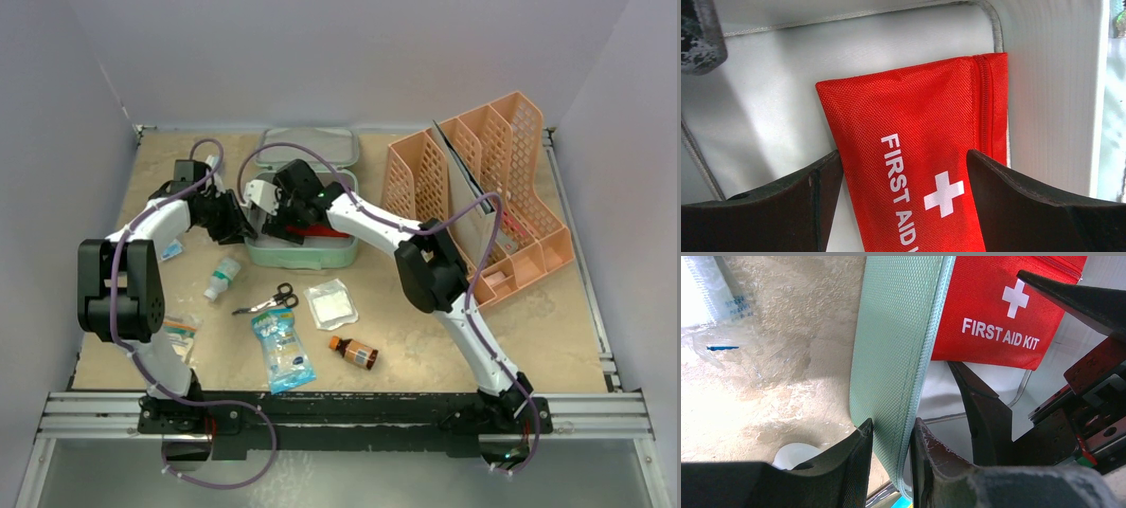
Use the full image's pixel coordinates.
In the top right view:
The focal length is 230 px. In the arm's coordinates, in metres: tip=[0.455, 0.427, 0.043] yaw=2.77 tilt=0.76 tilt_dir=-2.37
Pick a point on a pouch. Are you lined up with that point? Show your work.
Pouch: pixel (917, 136)
Going straight down, the gripper lands at: (904, 152)
Gap right in the picture ≈ 0.009 m
Gap up in the picture ≈ 0.011 m
Picture right, in the arm's axes = (cos(yaw), sin(yaw)) = (cos(2.77), sin(2.77)) = (-0.932, 0.363)
Picture up, in the arm's axes = (-sin(yaw), cos(yaw)) = (-0.363, -0.932)
Move = gap right × picture right + gap up × picture up = 0.009 × (-0.932, 0.363) + 0.011 × (-0.363, -0.932) = (-0.012, -0.007) m
Goal = tip + move = (0.455, 0.427) + (-0.012, -0.007) = (0.443, 0.420) m
Distance to move = √((-0.012)² + (-0.007)²) = 0.014 m
Lined up (within 0.02 m)? 0.014 < 0.02, so yes
